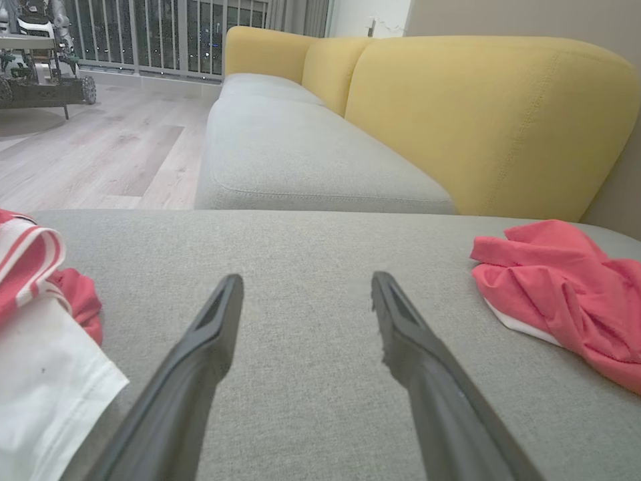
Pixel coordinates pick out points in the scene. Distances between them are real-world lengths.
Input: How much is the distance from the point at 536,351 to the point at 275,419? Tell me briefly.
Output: 22.6cm
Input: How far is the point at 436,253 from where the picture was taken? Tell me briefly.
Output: Approximately 39.1cm.
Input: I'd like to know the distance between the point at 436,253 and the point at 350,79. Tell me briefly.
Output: approx 151.2cm
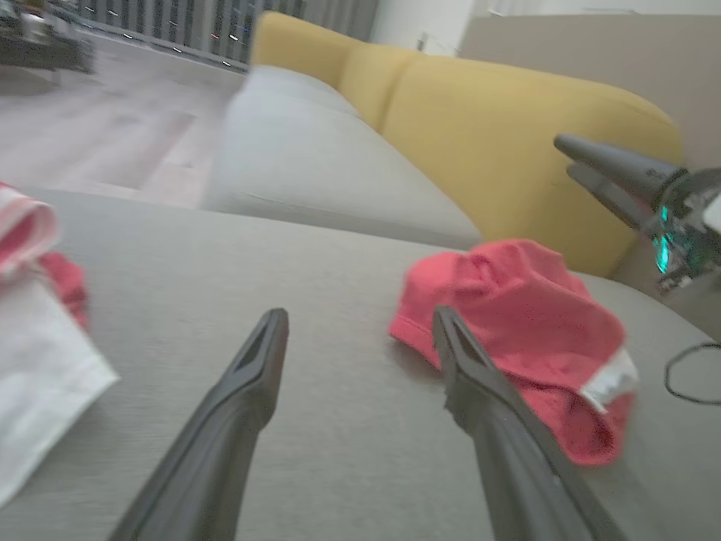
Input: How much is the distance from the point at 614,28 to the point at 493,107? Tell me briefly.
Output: 45.0cm
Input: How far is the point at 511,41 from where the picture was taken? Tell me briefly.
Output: Approximately 143.5cm.
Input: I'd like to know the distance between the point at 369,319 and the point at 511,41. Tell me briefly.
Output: approx 156.4cm
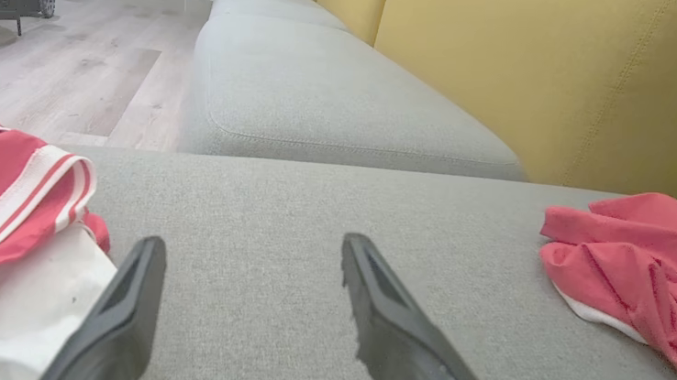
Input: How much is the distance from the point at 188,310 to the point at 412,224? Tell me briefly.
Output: 22.0cm
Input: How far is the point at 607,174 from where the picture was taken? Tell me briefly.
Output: Approximately 81.5cm.
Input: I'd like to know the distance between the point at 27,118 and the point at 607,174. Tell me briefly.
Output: approx 150.4cm
